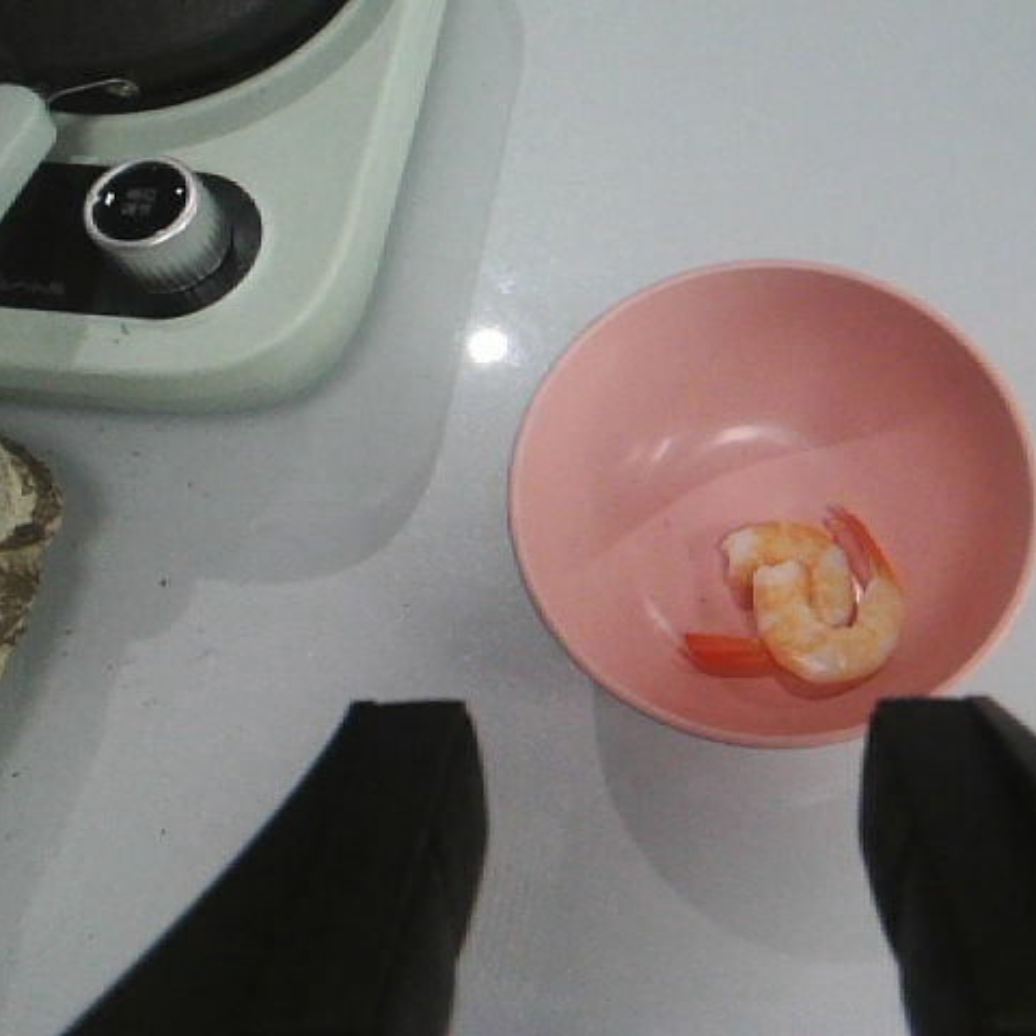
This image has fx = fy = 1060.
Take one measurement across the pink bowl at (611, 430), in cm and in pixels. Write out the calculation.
Actual span ≈ 13.4 cm
Edges: (546, 625), (996, 377)
Span in the image = √((996 - 546)² + (625 - 377)²) = 514 px
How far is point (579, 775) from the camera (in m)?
0.30
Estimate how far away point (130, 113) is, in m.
0.33
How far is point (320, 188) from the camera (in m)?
0.32
